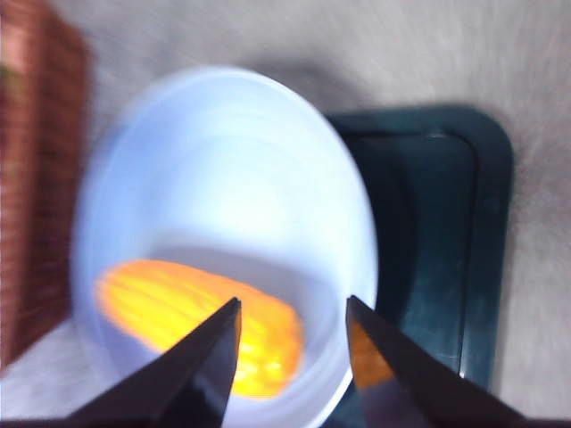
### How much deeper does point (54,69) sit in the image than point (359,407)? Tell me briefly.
About 10.8 centimetres further away.

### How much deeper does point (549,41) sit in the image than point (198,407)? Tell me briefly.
About 6.9 centimetres further away.

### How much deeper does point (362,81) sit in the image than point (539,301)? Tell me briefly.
About 4.1 centimetres further away.

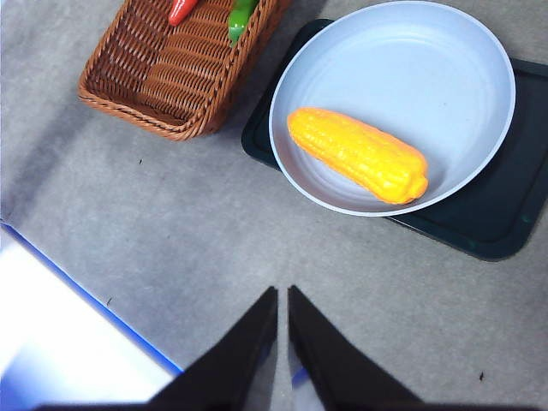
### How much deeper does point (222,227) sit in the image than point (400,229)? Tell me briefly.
About 6.5 centimetres further away.

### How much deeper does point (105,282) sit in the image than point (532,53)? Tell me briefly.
About 9.6 centimetres further away.

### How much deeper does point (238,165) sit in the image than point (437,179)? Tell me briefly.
About 9.2 centimetres further away.

